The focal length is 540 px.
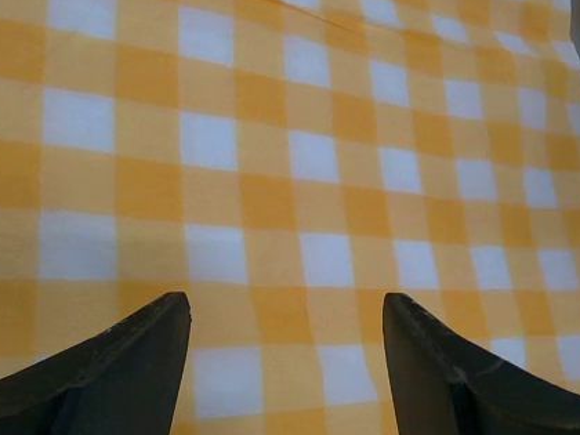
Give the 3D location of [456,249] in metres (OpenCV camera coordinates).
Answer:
(0.088, 0.017, 0.280)

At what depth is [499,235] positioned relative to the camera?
0.978 ft

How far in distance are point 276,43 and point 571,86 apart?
0.217m

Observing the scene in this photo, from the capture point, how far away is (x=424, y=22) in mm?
322

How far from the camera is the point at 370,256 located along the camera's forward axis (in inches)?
9.95

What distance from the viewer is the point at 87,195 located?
202mm

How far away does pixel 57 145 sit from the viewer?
0.204m

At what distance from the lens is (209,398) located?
196 millimetres

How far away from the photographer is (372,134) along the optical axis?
0.279 metres

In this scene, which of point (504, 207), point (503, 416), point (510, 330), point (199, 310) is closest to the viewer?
point (503, 416)

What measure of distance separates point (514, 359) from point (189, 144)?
19.7 centimetres

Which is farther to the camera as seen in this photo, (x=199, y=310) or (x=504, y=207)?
(x=504, y=207)

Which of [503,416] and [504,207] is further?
[504,207]

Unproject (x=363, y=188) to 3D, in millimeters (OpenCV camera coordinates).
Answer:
(36, -14, 264)

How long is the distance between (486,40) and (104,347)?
1.048 feet

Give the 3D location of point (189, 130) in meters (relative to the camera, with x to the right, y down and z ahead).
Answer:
(-0.042, -0.036, 0.230)

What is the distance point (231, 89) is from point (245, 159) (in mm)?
34

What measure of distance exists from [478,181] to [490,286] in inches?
2.40

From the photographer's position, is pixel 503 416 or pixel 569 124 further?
pixel 569 124

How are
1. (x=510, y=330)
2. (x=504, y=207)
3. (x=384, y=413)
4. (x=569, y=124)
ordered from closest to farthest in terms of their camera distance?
(x=384, y=413)
(x=510, y=330)
(x=504, y=207)
(x=569, y=124)

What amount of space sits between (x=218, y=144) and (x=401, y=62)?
0.419ft

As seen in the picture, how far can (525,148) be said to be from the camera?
1.082ft

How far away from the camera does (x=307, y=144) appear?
25.6cm
